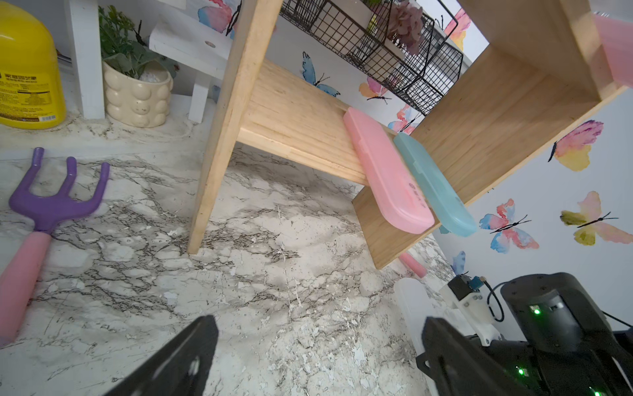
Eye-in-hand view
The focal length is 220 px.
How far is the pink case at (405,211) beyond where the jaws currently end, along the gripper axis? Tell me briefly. Close to 0.140 meters.
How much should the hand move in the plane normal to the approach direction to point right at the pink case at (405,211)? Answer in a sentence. Move the gripper 0.090 meters right and 0.024 meters down.
